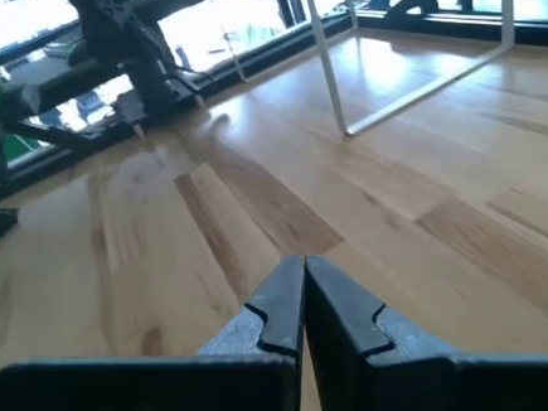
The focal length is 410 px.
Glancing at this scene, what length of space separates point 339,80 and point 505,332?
0.414 m

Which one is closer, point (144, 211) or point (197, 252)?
point (197, 252)

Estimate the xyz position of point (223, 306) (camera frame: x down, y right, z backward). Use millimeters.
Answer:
(71, -35, -286)

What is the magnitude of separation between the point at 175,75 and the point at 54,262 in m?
0.381

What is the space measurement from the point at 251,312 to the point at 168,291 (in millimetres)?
262

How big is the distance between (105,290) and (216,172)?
0.567 feet

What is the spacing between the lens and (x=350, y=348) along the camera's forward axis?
65mm

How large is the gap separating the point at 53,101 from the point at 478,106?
95.8 centimetres

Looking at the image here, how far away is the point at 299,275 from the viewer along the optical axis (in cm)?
8.9

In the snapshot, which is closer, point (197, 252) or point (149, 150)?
point (197, 252)

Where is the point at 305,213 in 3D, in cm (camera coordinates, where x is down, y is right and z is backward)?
(0.7, 2.6, -34.1)

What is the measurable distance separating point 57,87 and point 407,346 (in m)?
1.105

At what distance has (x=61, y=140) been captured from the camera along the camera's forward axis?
615 millimetres

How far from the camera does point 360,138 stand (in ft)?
1.346

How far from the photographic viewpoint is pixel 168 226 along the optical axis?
394 millimetres

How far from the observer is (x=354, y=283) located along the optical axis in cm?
8.6

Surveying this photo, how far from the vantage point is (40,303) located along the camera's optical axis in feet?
1.181

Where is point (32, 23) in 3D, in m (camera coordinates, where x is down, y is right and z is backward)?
(-1.412, -1.877, -3.095)

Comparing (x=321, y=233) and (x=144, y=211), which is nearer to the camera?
(x=321, y=233)

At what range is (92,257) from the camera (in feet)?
1.288

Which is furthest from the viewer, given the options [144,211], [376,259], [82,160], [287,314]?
[82,160]

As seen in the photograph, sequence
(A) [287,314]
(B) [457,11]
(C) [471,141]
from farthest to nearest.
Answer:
(B) [457,11] → (C) [471,141] → (A) [287,314]

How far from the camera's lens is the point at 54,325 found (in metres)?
0.328
